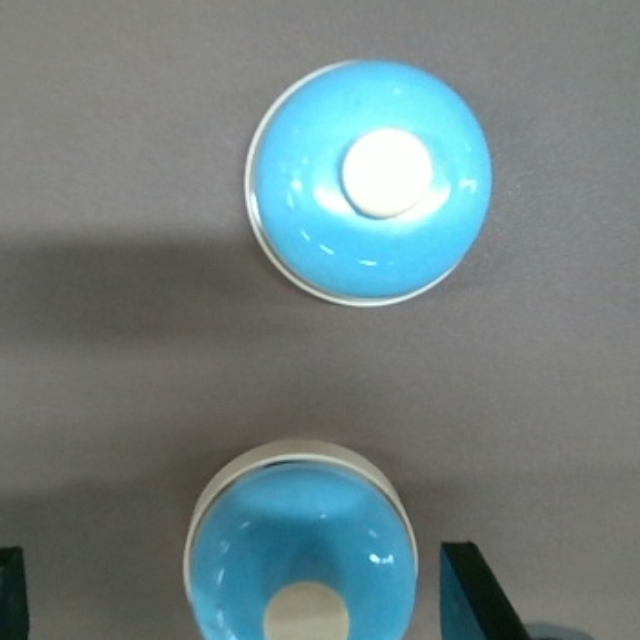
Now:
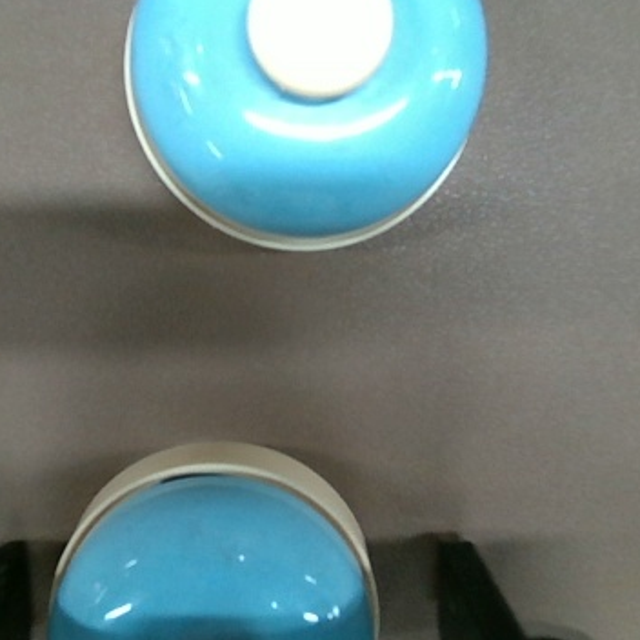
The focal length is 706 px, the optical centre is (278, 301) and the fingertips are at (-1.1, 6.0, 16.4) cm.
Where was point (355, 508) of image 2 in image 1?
[398, 488]
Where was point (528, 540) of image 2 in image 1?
[522, 512]
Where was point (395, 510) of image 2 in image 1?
[427, 489]
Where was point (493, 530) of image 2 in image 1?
[496, 505]
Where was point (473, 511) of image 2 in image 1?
[483, 491]
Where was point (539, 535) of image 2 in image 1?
[530, 508]
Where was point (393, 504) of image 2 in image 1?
[426, 485]
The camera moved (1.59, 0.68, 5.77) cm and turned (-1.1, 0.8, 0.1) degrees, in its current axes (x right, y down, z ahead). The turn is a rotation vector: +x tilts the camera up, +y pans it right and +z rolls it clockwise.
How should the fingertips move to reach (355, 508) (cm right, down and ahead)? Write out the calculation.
Same point in image 1: (398, 488)
Lens distortion: small
Without the rotation = (398, 488) rotated by (1.1, -0.8, -0.1) degrees = (388, 473)
Shift in y = 473 - 508 = -35 px
Pixels from centre = 473 - 301 = 172 px
Depth = (focal length * move down - pixels from centre * move ahead) / shift = (706 * 0.68 - 172 * 5.77) / (-35) = (480.08 - 992.44) / (-35) = -512.36 / (-35) = 14.6 cm
Right of the camera = (x - centre x) * depth / focal length = (355 - 278) * 14.6 / 706 = 1.6 cm
Down from the camera = (y - centre y) * depth / focal length = (508 - 301) * 14.6 / 706 = 4.3 cm
Offset = (right, down, depth) - fingertips = (1.6, 4.3, 14.6) - (-1.1, 6.0, 16.4) = (2.7, -1.7, -1.8) cm
Would the fingertips close on that exact spot? no
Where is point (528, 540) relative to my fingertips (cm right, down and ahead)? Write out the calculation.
Same point in image 1: (522, 512)
Lens distortion: small
Without the rotation = (522, 512) rotated by (1.1, -0.8, -0.1) degrees = (510, 496)
Shift in y = 496 - 540 = -44 px
Pixels from centre = 496 - 301 = 195 px
Depth = (focal length * move down - pixels from centre * move ahead) / shift = (706 * 0.68 - 195 * 5.77) / (-44) = (480.08 - 1125.15) / (-44) = -645.07 / (-44) = 14.7 cm
Right of the camera = (x - centre x) * depth / focal length = (528 - 278) * 14.7 / 706 = 5.2 cm
Down from the camera = (y - centre y) * depth / focal length = (540 - 301) * 14.7 / 706 = 5.0 cm
Offset = (right, down, depth) - fingertips = (5.2, 5.0, 14.7) - (-1.1, 6.0, 16.4) = (6.3, -1.0, -1.7) cm
Would the fingertips close on that exact spot? no
